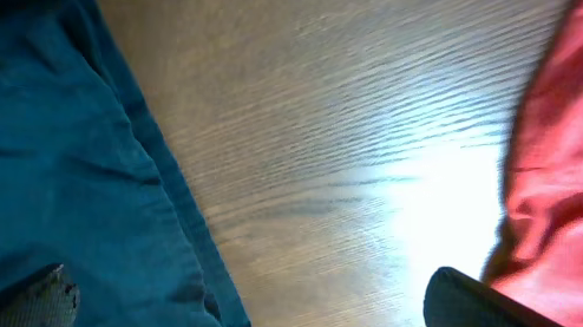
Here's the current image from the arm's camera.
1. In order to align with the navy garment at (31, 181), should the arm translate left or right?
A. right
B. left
B
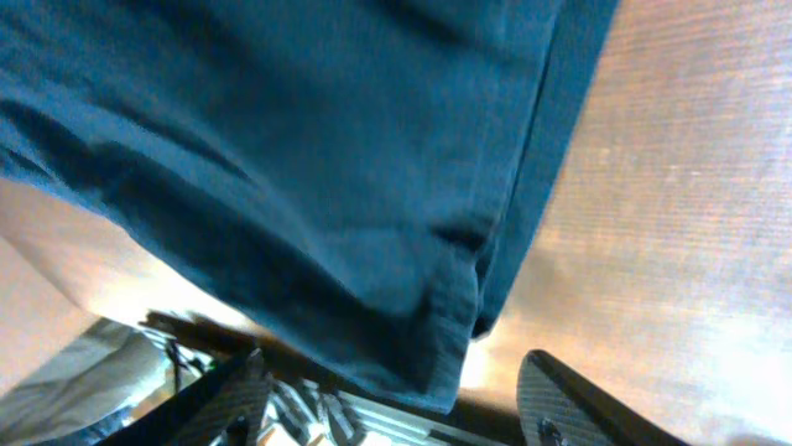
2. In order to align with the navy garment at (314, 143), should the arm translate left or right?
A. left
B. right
A
